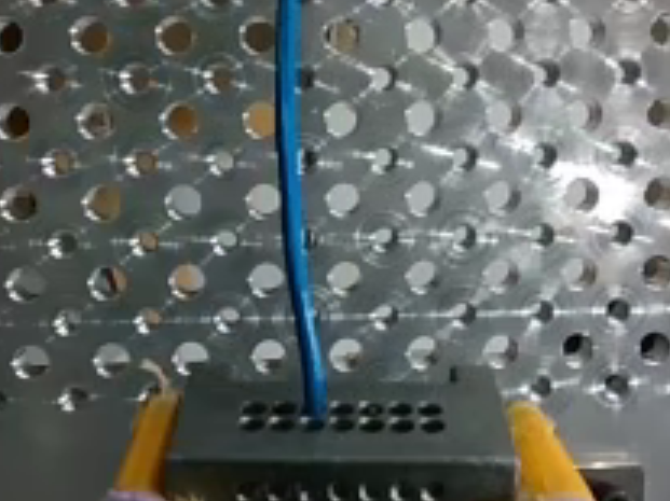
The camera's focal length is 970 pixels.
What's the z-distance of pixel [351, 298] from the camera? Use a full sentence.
The distance between the lens and pixel [351, 298] is 24.7 cm.

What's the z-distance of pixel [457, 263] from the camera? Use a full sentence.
The distance between the lens and pixel [457, 263] is 24.8 cm.

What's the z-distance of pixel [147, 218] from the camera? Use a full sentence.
The distance between the lens and pixel [147, 218] is 24.2 cm.

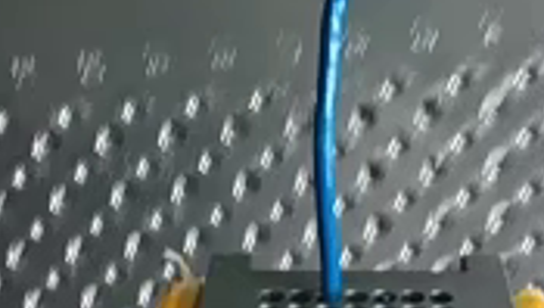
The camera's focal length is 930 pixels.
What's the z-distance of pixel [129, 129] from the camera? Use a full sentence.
The distance between the lens and pixel [129, 129] is 29.4 cm.

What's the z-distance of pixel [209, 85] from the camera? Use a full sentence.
The distance between the lens and pixel [209, 85] is 28.4 cm.

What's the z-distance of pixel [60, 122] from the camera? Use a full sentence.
The distance between the lens and pixel [60, 122] is 29.5 cm.

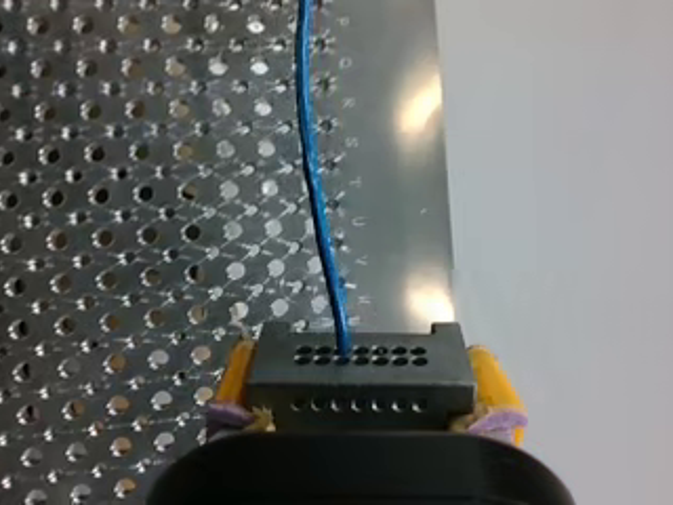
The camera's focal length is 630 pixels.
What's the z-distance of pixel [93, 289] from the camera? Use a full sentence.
The distance between the lens and pixel [93, 289] is 30.3 cm.

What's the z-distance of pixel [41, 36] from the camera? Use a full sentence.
The distance between the lens and pixel [41, 36] is 30.1 cm.

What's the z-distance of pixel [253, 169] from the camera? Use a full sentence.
The distance between the lens and pixel [253, 169] is 31.5 cm.

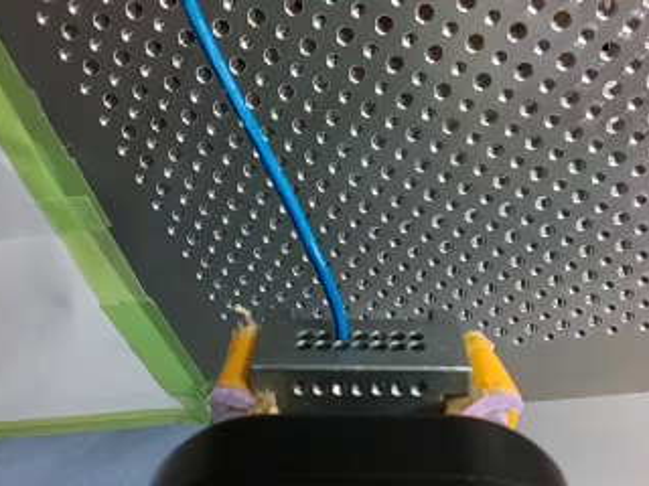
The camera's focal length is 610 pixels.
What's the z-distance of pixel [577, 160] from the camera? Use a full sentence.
The distance between the lens and pixel [577, 160] is 33.0 cm.

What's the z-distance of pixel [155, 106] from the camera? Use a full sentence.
The distance between the lens and pixel [155, 106] is 35.0 cm.

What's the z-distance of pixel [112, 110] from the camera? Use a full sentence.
The distance between the lens and pixel [112, 110] is 35.6 cm.

